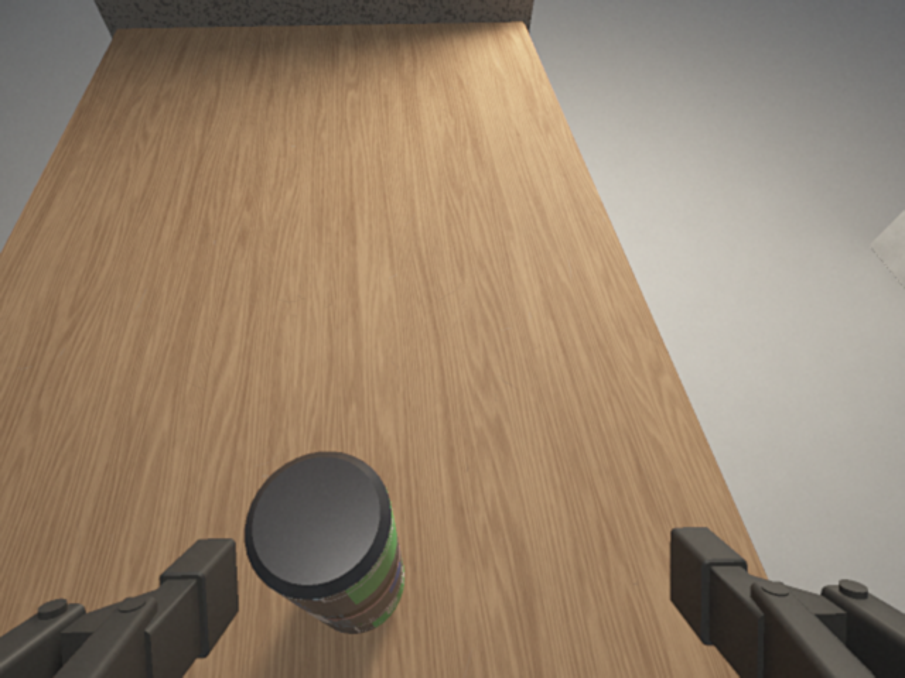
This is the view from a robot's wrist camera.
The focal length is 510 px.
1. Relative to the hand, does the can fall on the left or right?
Left.
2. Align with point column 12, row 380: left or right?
Left.
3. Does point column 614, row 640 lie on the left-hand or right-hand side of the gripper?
Right.
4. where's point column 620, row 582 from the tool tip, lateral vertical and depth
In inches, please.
3.9 inches right, 3.7 inches down, 6.4 inches forward.
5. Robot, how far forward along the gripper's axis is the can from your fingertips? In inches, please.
1.9 inches.
